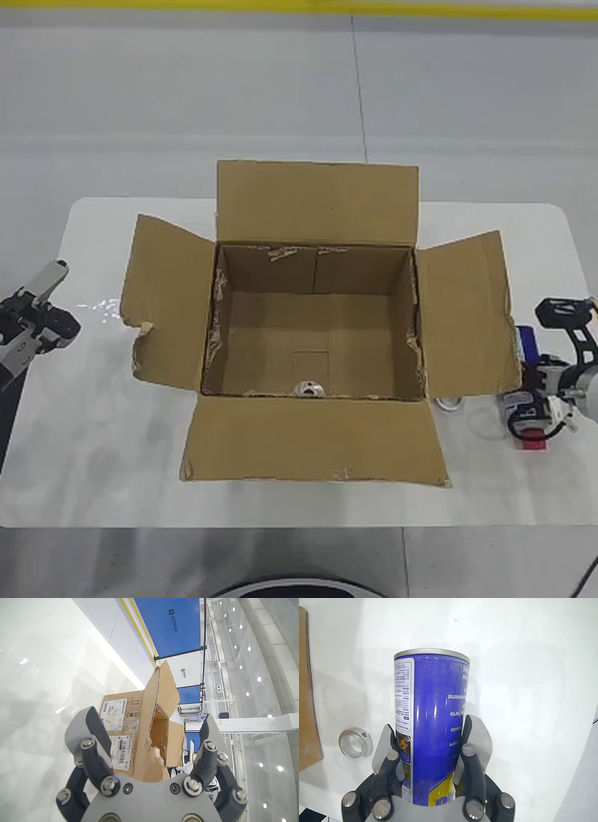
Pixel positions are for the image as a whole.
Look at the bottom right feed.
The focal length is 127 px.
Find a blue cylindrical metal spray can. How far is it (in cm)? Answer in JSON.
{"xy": [431, 698], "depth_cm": 7.8}
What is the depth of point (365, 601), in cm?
14.3
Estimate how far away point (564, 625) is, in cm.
11.6
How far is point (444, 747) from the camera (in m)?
0.09
